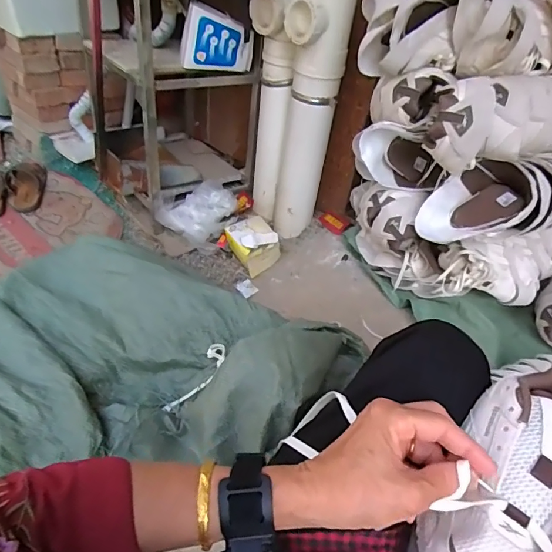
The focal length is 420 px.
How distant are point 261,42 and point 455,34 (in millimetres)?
523

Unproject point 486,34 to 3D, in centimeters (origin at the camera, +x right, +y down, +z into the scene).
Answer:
(32.7, -37.6, 65.8)

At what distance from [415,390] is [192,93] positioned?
1.41 metres

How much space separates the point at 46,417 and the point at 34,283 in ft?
1.00

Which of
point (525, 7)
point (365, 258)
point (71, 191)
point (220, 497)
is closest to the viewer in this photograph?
point (220, 497)

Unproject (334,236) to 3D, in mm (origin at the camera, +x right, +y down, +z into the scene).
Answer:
(163, -109, 1178)

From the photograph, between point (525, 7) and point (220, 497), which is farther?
point (525, 7)

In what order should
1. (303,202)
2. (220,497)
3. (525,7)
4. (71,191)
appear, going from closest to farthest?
(220,497) → (525,7) → (303,202) → (71,191)

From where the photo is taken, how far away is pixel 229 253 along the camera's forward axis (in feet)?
3.93

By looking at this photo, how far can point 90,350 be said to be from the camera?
779 millimetres

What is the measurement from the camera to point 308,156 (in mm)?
1086

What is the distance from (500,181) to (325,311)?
18.14 inches

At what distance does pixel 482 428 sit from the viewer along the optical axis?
34.0cm

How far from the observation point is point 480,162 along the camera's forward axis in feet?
2.71

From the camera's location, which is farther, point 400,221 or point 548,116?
point 400,221

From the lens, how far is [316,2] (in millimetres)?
823

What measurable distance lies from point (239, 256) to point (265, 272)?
0.270 ft

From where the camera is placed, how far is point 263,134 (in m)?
1.17

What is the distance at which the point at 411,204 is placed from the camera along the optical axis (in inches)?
33.73

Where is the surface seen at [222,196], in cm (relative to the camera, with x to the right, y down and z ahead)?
(-15.1, -22.6, 120.5)

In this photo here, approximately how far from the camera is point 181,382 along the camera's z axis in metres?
0.77

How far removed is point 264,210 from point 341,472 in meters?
1.03
